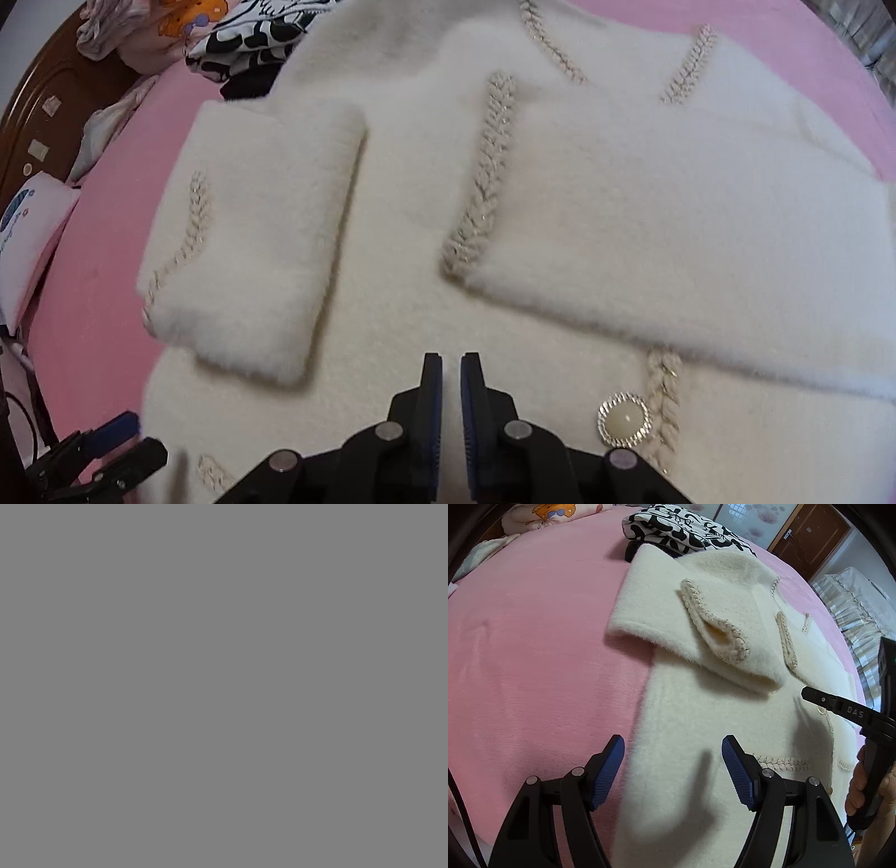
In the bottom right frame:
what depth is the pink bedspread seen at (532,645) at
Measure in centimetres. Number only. 13.8
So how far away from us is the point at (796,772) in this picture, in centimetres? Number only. 15.5
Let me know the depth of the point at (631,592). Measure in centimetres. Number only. 17.5
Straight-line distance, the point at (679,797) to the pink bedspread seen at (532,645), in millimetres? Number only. 211
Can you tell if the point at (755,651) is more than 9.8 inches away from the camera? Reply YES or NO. NO
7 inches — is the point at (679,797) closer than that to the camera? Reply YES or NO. YES
